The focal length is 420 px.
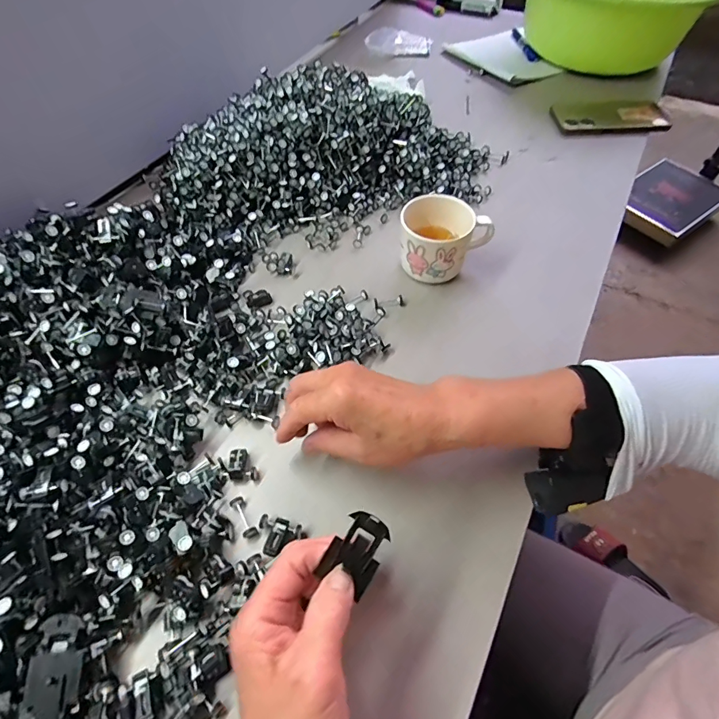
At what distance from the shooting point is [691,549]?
3.147 feet

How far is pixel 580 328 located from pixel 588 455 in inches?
7.76

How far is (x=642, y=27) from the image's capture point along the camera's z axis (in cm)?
64.2

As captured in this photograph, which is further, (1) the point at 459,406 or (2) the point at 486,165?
(2) the point at 486,165

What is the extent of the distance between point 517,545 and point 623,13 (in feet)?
2.62

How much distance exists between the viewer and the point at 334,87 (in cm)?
52.4

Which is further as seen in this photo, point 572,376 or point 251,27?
point 251,27

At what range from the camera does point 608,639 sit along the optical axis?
45.4 centimetres

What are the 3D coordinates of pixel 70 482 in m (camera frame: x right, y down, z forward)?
(-0.218, 0.093, 0.320)

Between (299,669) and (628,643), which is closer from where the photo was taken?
(299,669)

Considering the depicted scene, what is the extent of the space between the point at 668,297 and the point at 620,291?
0.453 feet

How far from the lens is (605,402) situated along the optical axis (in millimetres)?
288

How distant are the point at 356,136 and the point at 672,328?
130.4 centimetres

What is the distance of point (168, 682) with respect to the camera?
26.8cm

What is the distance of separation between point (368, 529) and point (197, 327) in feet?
0.83

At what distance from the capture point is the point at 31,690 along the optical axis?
25.0 cm

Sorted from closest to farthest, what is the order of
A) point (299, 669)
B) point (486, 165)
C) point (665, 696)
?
point (299, 669) < point (665, 696) < point (486, 165)

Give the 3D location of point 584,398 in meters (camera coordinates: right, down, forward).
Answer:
(0.153, 0.027, 0.288)

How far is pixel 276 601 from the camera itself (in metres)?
0.23

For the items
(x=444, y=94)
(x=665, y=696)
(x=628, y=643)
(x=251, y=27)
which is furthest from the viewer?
(x=251, y=27)

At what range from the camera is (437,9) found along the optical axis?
0.87 m

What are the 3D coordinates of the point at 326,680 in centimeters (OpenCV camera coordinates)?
(-1.5, 14.9, 19.7)

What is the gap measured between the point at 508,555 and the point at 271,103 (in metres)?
0.54
